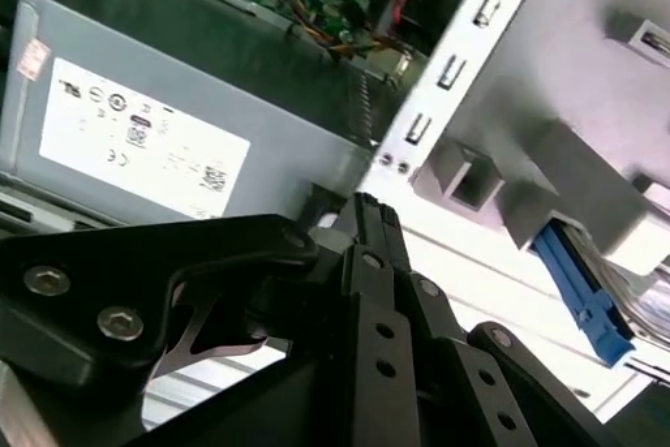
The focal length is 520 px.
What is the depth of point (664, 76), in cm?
32.8
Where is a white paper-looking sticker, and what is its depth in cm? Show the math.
Position in the image: (108, 130)
Edge pixels: (47, 105), (234, 185)
Apparent size = √((234 − 47)² + (185 − 105)²) = 203 px
True size ≈ 7.8 cm
Distance = focal length × true size ÷ apparent size = 520 × 7.8 ÷ 203 = 20.0 cm
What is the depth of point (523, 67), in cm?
33.0
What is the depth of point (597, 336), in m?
0.26
